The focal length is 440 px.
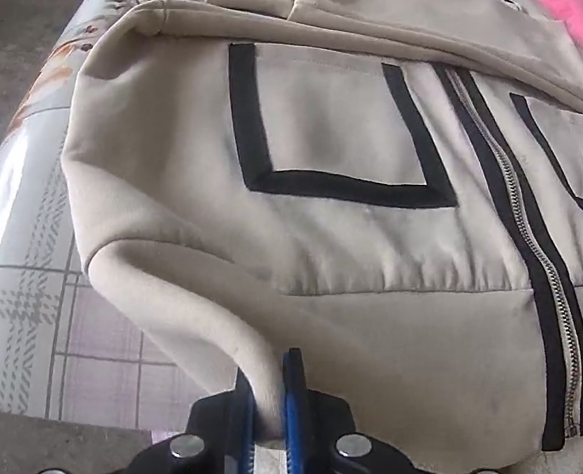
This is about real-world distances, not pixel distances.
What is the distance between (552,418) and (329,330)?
0.473ft

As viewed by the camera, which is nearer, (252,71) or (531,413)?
(531,413)

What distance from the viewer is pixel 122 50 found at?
0.223 meters

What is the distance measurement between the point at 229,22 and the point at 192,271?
0.622ft

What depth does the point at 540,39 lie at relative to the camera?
418 millimetres

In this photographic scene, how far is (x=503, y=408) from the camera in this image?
0.608ft

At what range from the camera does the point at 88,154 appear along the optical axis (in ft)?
0.580

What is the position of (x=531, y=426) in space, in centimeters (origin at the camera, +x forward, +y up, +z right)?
(18.5, -9.6, 12.5)

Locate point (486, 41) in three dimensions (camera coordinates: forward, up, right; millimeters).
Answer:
(354, 185, 184)

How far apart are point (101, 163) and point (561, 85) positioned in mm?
396

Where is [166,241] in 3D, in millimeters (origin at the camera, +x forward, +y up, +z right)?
(148, -2, -43)

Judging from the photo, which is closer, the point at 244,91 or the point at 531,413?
the point at 531,413

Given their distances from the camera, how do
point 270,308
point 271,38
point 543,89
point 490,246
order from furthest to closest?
point 543,89, point 271,38, point 490,246, point 270,308

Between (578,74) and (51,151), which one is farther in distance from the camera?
(578,74)

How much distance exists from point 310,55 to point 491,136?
139 millimetres

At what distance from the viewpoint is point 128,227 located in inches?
5.71

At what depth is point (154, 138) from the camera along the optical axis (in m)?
0.201

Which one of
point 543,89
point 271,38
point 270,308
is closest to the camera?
point 270,308

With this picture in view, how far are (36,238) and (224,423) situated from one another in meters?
0.132

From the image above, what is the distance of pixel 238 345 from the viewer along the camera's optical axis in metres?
0.116

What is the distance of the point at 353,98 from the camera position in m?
0.263

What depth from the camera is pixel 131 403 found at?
0.145m

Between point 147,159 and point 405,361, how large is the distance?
0.147m
